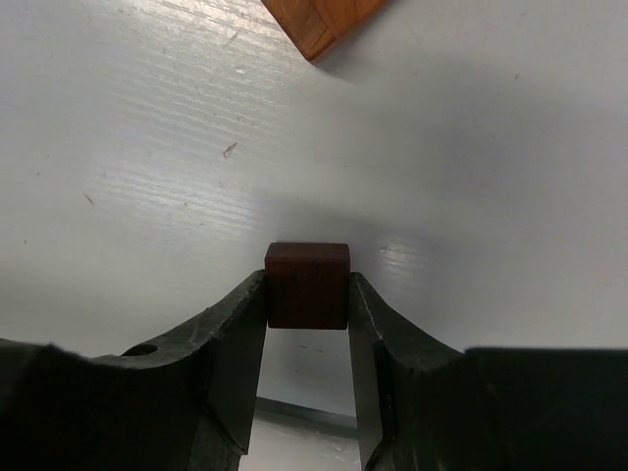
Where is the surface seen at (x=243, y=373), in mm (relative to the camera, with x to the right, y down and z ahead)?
(-21, 38, 104)

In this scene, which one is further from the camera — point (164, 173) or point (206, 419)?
point (164, 173)

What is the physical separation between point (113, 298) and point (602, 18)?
203mm

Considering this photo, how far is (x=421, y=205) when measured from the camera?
14.3cm

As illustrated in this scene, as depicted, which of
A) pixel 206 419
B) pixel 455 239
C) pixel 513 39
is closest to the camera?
pixel 206 419

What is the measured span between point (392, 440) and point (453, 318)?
0.103 meters

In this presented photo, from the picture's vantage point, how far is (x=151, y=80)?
129mm

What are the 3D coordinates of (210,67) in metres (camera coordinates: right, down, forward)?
(-0.037, -0.055, 0.127)

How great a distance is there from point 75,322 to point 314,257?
112 mm

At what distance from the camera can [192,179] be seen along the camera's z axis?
5.54 inches

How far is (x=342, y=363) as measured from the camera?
169mm

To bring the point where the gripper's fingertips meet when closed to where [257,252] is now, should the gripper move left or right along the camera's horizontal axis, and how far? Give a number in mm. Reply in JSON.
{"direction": "left", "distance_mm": 20}

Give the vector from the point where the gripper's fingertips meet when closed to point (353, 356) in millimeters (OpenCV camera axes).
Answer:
(16, 20, -27)

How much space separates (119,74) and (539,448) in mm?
148

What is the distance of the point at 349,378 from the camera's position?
172 mm

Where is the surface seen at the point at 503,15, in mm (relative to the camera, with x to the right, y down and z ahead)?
(57, -68, 120)

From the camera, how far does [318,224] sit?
146mm

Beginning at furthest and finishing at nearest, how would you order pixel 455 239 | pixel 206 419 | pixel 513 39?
pixel 455 239 → pixel 513 39 → pixel 206 419

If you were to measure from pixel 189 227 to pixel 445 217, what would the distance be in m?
0.097

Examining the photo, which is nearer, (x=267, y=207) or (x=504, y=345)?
(x=267, y=207)

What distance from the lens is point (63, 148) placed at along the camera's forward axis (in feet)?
0.451

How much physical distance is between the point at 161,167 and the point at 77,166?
0.103 ft

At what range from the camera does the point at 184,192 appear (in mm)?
143

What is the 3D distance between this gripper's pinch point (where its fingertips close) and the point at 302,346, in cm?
3.5

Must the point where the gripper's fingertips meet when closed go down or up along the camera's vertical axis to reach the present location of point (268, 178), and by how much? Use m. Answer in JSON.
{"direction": "up", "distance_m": 0.039}

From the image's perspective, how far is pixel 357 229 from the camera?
0.480 ft
